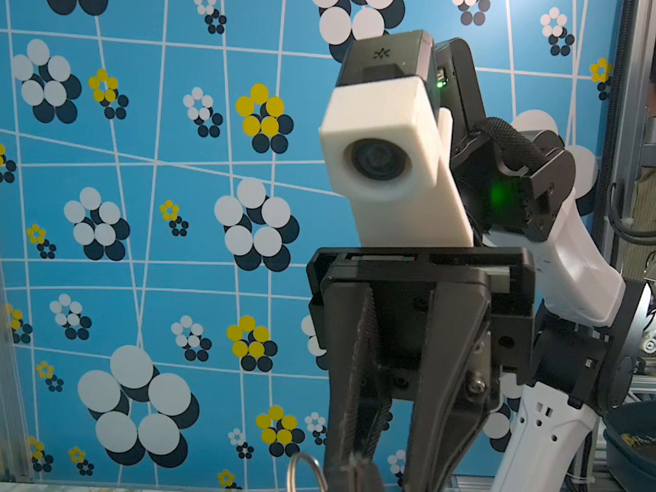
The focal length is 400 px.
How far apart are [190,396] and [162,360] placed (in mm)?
80

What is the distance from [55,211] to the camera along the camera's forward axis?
2.264 ft

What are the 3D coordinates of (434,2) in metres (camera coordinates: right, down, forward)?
(0.157, -0.330, 0.579)

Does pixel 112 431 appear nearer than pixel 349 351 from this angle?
No

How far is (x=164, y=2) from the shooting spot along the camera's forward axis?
2.005ft

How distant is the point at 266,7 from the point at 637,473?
913 mm

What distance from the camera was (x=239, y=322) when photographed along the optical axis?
0.707 m

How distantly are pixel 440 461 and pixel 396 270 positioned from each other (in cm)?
7.0

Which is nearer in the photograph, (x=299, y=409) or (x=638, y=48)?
(x=638, y=48)

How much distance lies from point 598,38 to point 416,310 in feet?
2.037

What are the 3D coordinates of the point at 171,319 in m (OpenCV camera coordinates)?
(-0.268, 0.120, 0.716)

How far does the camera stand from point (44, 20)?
632mm

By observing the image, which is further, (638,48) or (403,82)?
(638,48)

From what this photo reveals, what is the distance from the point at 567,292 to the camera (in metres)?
0.335

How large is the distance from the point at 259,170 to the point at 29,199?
38.4 cm

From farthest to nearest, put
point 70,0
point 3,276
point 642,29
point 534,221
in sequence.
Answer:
1. point 3,276
2. point 70,0
3. point 642,29
4. point 534,221

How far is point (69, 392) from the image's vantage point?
29.78 inches

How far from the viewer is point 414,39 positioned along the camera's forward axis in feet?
0.433

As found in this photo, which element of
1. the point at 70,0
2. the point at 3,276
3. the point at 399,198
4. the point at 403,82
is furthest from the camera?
the point at 3,276

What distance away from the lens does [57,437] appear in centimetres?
77.5

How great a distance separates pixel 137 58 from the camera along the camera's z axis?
24.83 inches

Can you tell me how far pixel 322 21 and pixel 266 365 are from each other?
1.734 feet

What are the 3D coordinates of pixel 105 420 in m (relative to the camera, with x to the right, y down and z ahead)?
(-0.405, 0.299, 0.762)
